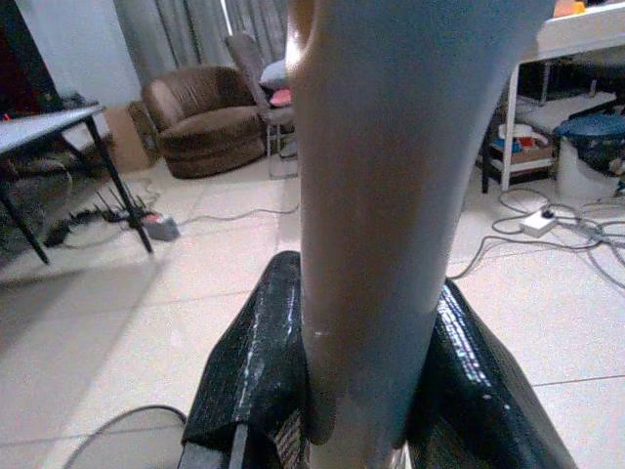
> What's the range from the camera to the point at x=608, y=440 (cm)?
Estimated at 78.7 cm.
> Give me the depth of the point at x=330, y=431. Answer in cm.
6.6 cm, roughly.
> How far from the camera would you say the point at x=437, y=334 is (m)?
About 0.069 m.
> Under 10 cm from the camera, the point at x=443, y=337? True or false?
True.
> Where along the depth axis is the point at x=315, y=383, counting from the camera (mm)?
Roughly 63 mm from the viewpoint.
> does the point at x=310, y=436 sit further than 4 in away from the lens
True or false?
False.
